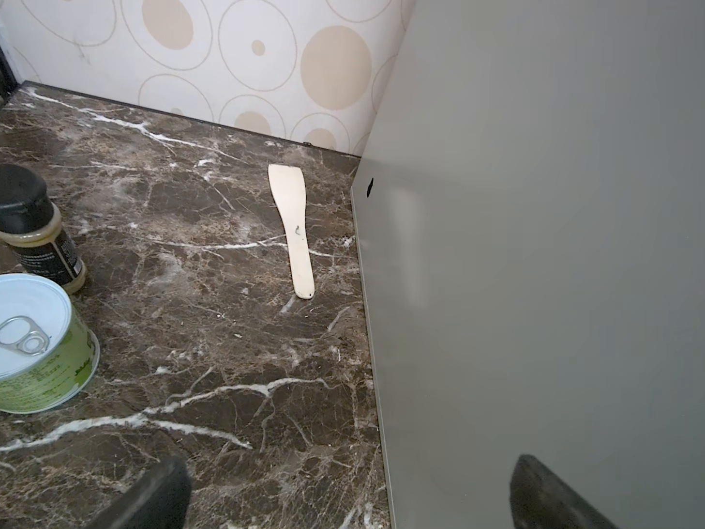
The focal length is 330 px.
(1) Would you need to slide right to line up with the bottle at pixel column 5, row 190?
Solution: No.
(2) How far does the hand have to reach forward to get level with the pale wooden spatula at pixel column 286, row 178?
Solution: In the gripper's forward direction, the gap from the tips to the pale wooden spatula at pixel column 286, row 178 measures 41.8 centimetres.
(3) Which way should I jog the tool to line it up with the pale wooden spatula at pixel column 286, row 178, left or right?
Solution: In the photo, the pale wooden spatula at pixel column 286, row 178 is found to the left of the gripper.
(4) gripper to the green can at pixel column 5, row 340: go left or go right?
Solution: From the hand's current position, the green can at pixel column 5, row 340 is to the left.
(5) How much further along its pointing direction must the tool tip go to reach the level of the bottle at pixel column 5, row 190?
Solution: The remaining forward travel before the fingers are even with the bottle at pixel column 5, row 190 is 16.3 centimetres.
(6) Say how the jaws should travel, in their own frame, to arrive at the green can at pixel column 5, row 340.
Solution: Using the gripper's own axes, the move from the fingertips to the green can at pixel column 5, row 340 is 22.0 centimetres left, 3.3 centimetres down and 11.6 centimetres forward.
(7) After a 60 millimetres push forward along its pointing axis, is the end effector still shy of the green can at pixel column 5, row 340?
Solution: Yes.
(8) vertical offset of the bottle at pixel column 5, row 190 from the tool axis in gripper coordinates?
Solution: The up/down move of the end effector in its own frame that lines it up with the bottle at pixel column 5, row 190 is 4.7 centimetres up.
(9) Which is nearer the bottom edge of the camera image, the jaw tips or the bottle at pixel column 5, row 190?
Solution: The jaw tips are closer to the bottom edge than the bottle at pixel column 5, row 190.
